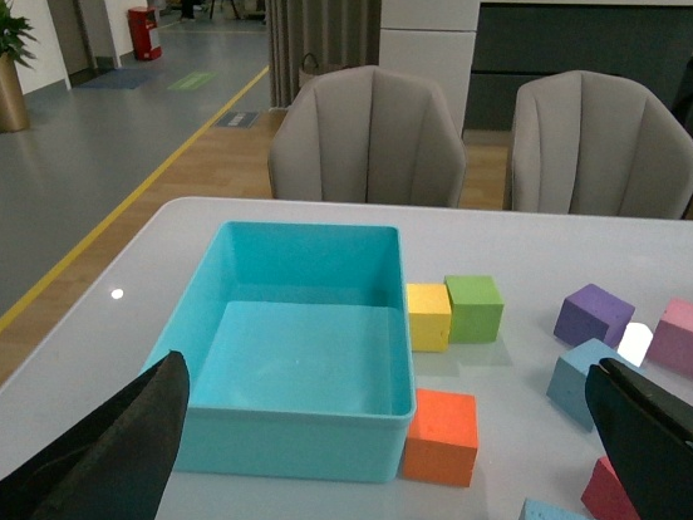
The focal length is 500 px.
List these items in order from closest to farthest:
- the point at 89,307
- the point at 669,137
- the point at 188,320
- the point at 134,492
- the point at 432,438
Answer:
the point at 134,492, the point at 432,438, the point at 188,320, the point at 89,307, the point at 669,137

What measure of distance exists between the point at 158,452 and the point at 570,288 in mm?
738

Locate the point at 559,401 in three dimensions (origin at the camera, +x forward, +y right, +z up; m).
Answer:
(0.536, 0.228, -0.152)

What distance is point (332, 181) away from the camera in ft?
3.420

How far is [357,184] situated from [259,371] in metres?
0.562

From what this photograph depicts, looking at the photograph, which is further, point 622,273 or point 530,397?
point 622,273

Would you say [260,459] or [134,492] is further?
[260,459]

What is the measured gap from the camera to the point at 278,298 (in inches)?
27.35

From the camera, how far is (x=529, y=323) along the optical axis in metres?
0.658

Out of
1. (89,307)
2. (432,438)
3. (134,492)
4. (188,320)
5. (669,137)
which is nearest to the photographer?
(134,492)

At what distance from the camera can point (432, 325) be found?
22.90 inches

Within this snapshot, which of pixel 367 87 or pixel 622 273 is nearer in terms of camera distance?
pixel 622 273

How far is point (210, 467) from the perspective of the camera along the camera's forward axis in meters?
0.453

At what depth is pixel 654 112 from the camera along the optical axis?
987 millimetres

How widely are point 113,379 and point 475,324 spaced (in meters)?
0.427

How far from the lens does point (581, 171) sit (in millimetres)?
1024

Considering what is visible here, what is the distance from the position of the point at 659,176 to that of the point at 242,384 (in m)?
0.911

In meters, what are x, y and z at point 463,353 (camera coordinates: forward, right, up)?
(0.607, 0.142, -0.113)

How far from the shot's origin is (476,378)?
22.53 inches

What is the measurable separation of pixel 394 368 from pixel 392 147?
0.589 meters

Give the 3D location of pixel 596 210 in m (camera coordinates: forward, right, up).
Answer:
(1.041, 0.518, 0.102)

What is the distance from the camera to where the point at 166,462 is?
0.293 ft

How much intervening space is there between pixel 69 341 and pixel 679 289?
2.773 ft
